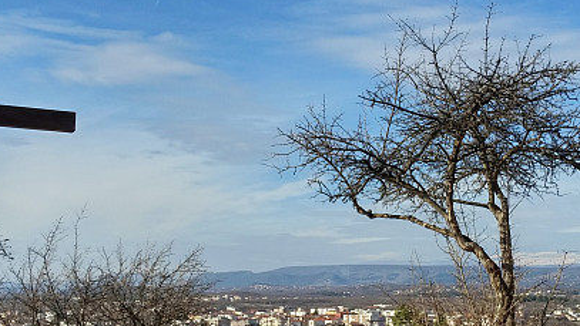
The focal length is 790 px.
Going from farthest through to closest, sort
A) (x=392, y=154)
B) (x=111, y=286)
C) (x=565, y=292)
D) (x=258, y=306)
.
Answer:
(x=258, y=306) > (x=111, y=286) > (x=392, y=154) > (x=565, y=292)

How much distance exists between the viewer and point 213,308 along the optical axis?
13.8m

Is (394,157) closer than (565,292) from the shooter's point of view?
No

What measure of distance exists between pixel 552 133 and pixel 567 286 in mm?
1956

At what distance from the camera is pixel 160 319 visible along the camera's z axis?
11.7 metres

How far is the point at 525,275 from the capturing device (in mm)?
6852

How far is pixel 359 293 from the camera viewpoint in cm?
865

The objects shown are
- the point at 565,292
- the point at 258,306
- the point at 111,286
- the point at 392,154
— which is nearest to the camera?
the point at 565,292

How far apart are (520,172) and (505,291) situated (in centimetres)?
194

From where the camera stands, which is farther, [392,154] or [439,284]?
[392,154]

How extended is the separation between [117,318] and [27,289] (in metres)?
1.32

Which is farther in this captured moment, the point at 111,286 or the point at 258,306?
the point at 258,306

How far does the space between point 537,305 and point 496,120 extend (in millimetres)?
2107

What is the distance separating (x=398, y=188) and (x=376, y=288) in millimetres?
1641

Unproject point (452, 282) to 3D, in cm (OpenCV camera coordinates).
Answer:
(142, 104, 676)

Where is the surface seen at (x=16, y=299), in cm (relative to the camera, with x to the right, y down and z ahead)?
(-392, 197, 1156)

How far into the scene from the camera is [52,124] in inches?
361

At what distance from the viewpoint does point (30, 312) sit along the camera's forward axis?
37.9 feet

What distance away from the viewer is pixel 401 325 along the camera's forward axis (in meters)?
7.24

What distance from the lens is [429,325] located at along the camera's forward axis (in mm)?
6577

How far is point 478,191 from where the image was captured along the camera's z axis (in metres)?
8.70

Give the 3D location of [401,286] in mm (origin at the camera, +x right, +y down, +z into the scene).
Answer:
(994, 1108, 6952)

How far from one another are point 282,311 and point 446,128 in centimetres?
2906
